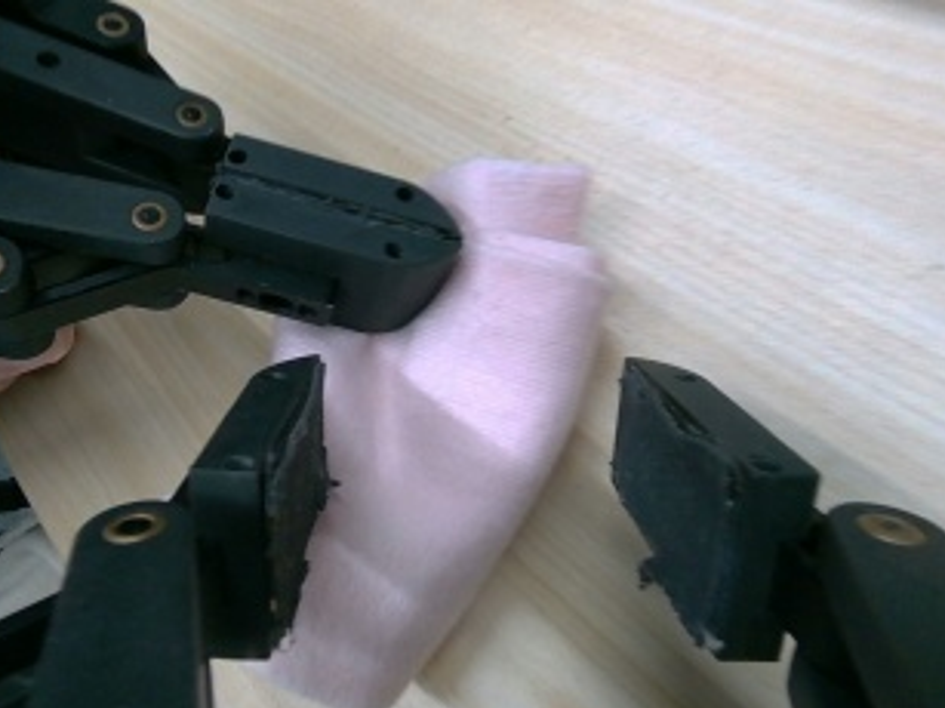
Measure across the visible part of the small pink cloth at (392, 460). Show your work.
Real size ≈ 9.9 cm
Endpoints: (305, 689), (508, 161)
Apparent size = √((508 − 305)² + (689 − 161)²) = 566 px
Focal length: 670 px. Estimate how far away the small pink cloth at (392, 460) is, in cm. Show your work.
Depth = focal length × real size ÷ apparent size = 670 × 9.9 ÷ 566 = 11.7 cm
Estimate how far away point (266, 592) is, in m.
0.068
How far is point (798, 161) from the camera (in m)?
0.128
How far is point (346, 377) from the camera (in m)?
0.124
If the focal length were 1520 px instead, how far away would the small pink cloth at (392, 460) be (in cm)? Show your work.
Depth = focal length × real size ÷ apparent size = 1520 × 9.9 ÷ 566 = 26.6 cm
